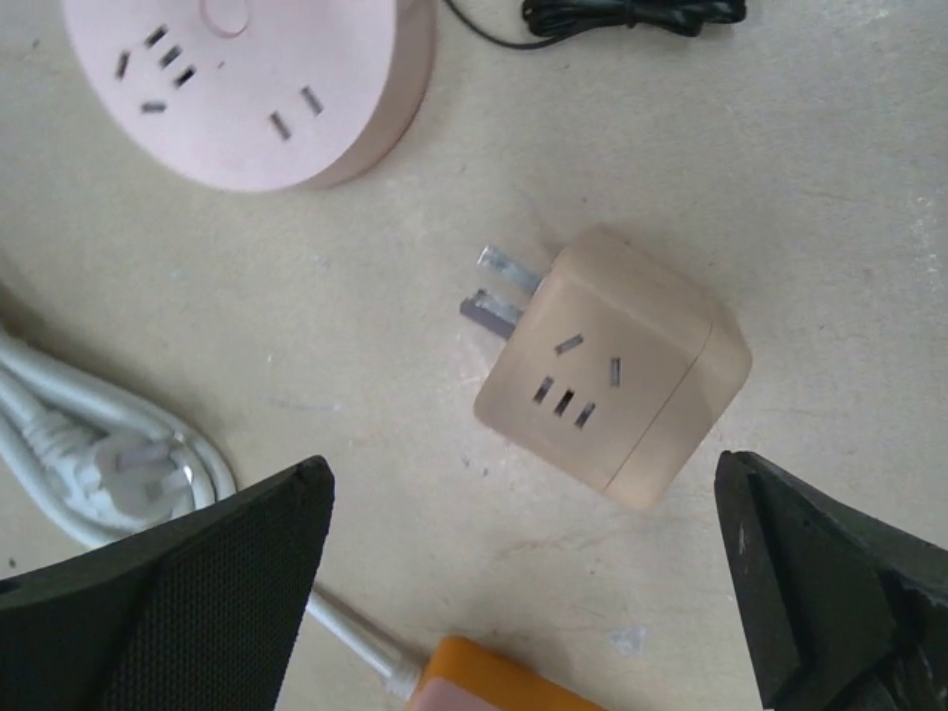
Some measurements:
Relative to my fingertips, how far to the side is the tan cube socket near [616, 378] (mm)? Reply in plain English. I need to move sideways to line up with the tan cube socket near [616, 378], and the move is 21mm right.
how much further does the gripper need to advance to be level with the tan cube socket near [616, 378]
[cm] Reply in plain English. Looking down the gripper's axis, the fingertips are behind the tan cube socket near [616, 378] by 2.6cm.
